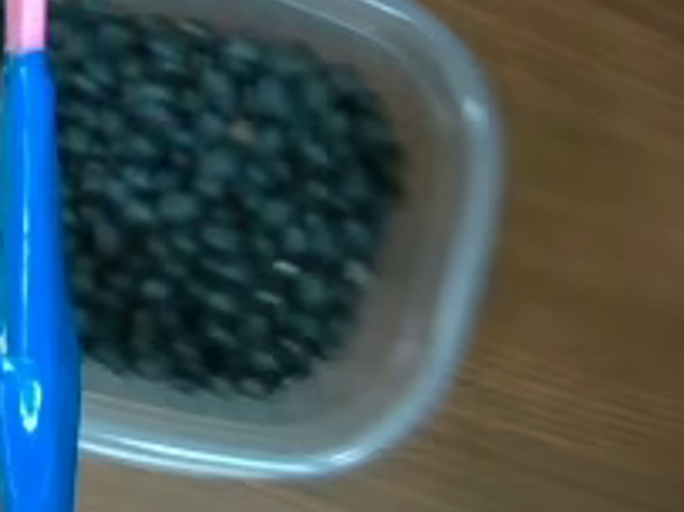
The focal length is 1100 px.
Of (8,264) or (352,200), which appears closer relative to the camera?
(8,264)

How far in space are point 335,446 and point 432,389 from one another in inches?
1.04

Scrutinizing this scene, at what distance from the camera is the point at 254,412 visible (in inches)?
10.92

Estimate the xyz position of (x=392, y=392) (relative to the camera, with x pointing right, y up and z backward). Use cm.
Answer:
(1.0, -3.1, -26.7)

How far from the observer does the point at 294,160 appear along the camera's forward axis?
288 millimetres

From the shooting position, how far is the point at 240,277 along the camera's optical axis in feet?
0.94

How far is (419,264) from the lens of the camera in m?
0.28

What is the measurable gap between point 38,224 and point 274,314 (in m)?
0.20

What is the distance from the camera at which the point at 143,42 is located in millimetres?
272

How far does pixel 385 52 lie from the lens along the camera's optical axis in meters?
0.27

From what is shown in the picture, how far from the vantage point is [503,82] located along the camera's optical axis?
0.36 metres

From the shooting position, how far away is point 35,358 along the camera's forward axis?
84mm

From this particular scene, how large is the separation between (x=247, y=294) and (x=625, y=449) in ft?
0.51

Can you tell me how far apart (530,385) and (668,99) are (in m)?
0.10

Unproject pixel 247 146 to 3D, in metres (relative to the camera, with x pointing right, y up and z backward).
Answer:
(-0.025, 0.028, -0.287)

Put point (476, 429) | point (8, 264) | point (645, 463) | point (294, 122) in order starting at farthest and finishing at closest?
point (645, 463), point (476, 429), point (294, 122), point (8, 264)

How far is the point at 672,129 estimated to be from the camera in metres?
0.38

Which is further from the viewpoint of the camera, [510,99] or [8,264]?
[510,99]

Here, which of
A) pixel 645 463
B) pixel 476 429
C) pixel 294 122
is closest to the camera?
pixel 294 122

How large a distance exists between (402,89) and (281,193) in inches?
1.59

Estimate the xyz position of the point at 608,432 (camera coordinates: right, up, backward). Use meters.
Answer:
(0.079, -0.055, -0.379)

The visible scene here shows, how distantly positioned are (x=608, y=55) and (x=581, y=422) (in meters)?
0.12
